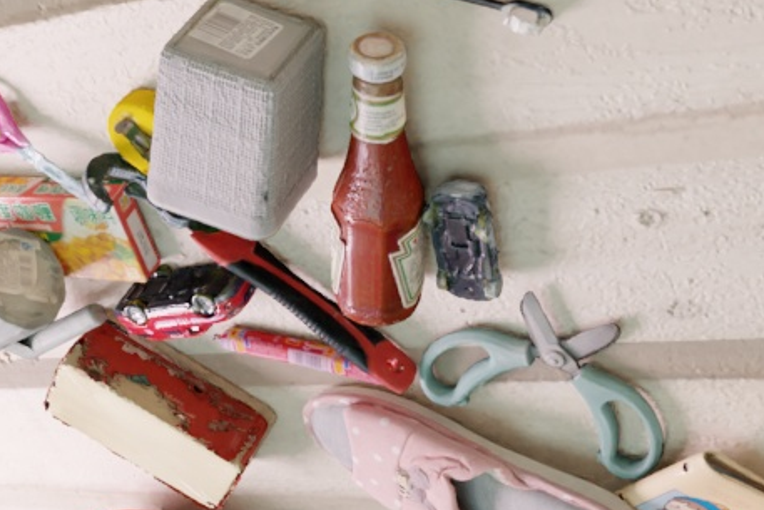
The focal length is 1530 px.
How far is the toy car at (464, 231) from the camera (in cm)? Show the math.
Edge pixels: (454, 177), (473, 300)
Real size across the line of sight: about 8.0 cm
Apparent size = sqrt((473 - 454)^2 + (300 - 177)^2) = 124 px
Distance from the camera = focal length * real size / apparent size = 1530 * 8.0 / 124 = 98.7 cm
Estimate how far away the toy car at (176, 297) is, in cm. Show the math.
Edge pixels: (114, 308), (254, 293)
Real size across the line of sight: about 10.3 cm
Apparent size = sqrt((254 - 114)^2 + (308 - 293)^2) = 141 px
Distance from the camera = focal length * real size / apparent size = 1530 * 10.3 / 141 = 111.8 cm
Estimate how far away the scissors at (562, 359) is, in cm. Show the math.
Edge pixels: (426, 347), (666, 445)
Real size across the line of sight: about 17.8 cm
Apparent size = sqrt((666 - 426)^2 + (445 - 347)^2) = 259 px
Distance from the camera = focal length * real size / apparent size = 1530 * 17.8 / 259 = 105.2 cm
